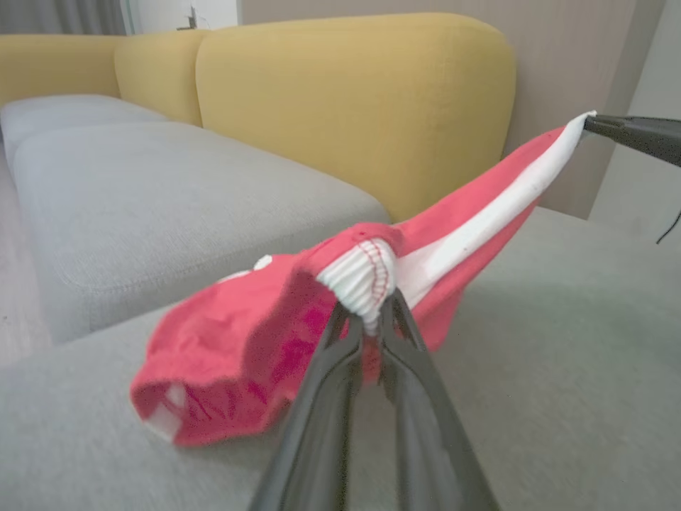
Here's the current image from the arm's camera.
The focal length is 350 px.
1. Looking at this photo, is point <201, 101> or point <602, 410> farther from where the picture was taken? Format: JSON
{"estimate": "point <201, 101>"}
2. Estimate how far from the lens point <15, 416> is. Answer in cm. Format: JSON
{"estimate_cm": 21.9}
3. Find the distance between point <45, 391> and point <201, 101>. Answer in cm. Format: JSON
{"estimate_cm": 139.6}
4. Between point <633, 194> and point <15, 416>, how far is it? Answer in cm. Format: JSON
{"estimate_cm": 120.2}
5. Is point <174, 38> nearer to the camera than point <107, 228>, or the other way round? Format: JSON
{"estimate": "point <107, 228>"}
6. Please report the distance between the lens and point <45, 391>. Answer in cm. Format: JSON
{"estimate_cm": 23.8}
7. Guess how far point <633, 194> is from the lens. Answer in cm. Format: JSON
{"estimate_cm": 85.2}
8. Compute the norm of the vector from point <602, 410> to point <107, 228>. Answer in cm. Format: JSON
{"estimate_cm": 61.5}
